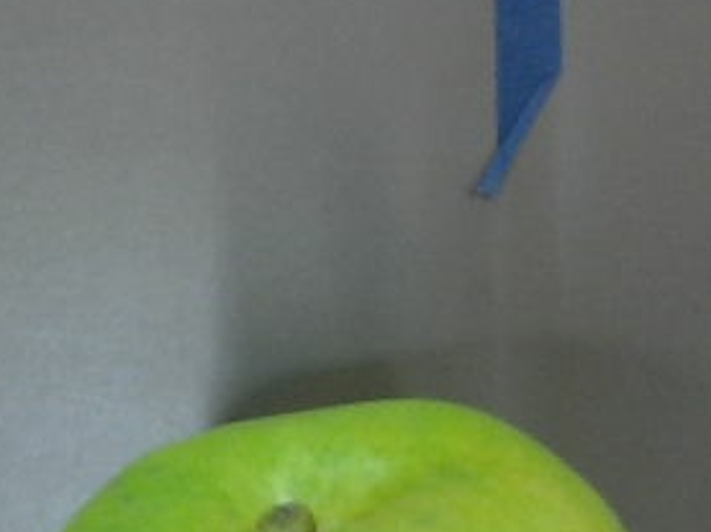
**Question:** Which is further into the scene, the spot at <411, 512> or the spot at <142, 3>?
**Answer:** The spot at <142, 3>

**Question:** The spot at <496, 484> or the spot at <85, 389>, which one's closer?
**Answer:** The spot at <496, 484>

**Question:** Distance of the spot at <414, 502> from the lens? No need to be exact. Write numbers in words.
**Answer:** Six inches

**Question:** What is the depth value of the spot at <145, 481>? No need to be exact. Write numbers in words.
**Answer:** Six inches

